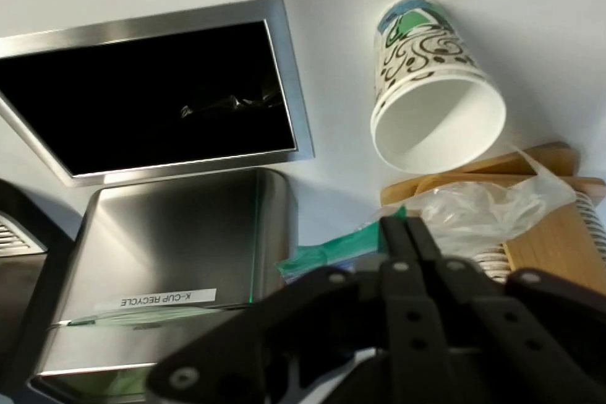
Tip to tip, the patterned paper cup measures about 0.124 m.
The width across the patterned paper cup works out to 0.075 m.
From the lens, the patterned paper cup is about 0.353 m away.
